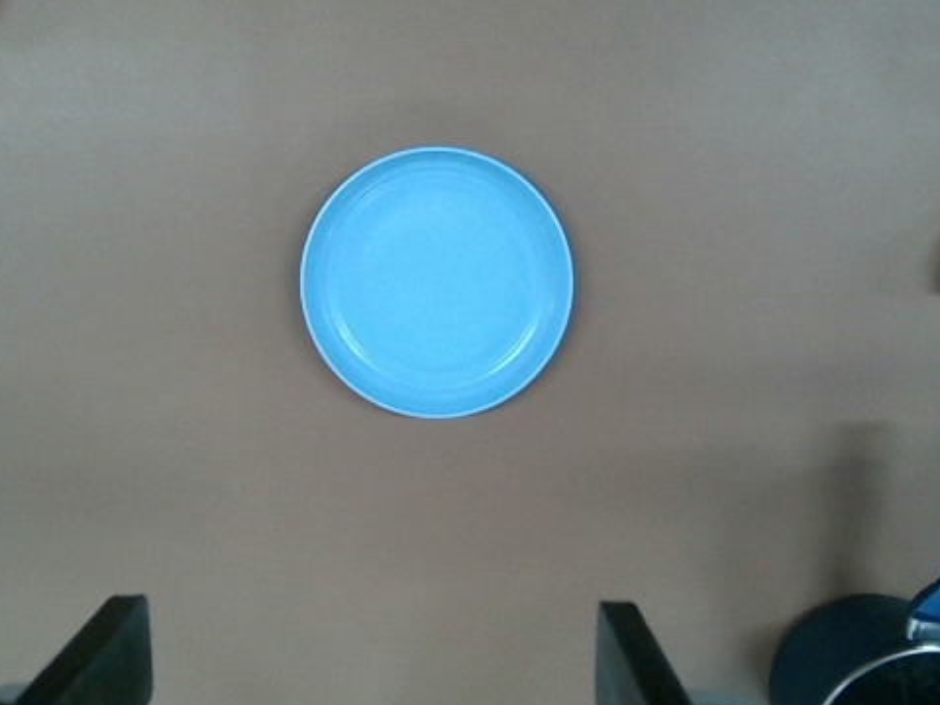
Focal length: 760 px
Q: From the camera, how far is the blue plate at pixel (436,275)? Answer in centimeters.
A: about 56 centimeters
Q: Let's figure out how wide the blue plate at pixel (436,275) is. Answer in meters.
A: about 0.20 meters
